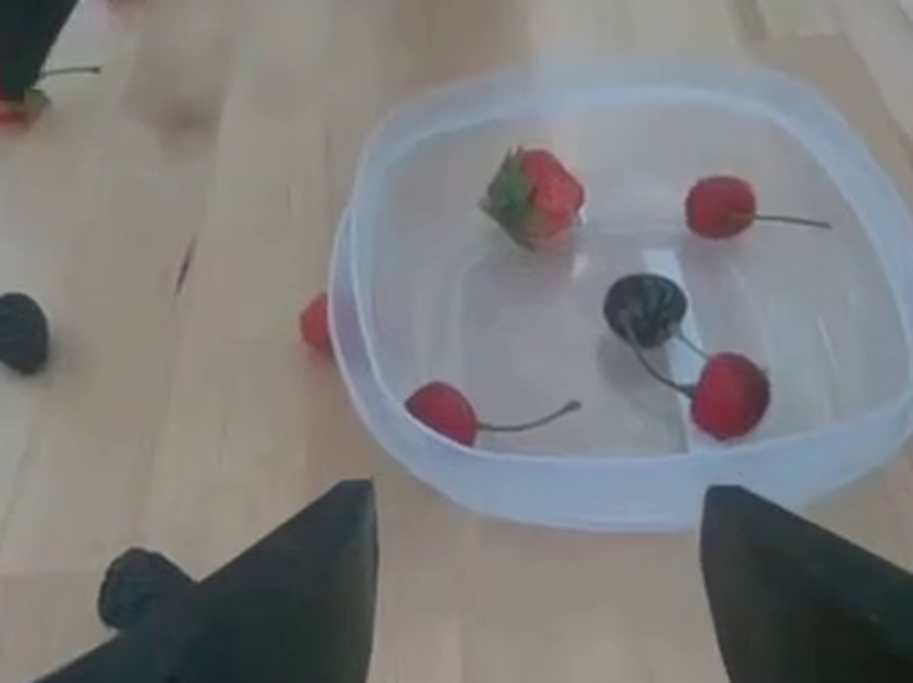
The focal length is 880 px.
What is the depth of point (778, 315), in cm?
30.0
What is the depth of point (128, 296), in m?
0.33
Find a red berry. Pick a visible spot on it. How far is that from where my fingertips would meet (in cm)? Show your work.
Where the fingertips would meet: at (544, 554), depth ≈ 10.9 cm
Red berry: at (732, 394), depth ≈ 26.4 cm
Forward = object depth - fingertip depth = 26.4 - 10.9 = 15.5 cm
Right of the fingertips ≈ 7.1 cm
Down from the fingertips ≈ -2.1 cm
Total distance = sqrt(forward^2 + right^2 + down^2) = sqrt(15.5^2 + 7.1^2 + (-2.1)^2) = 17.2 cm
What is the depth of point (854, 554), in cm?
8.5
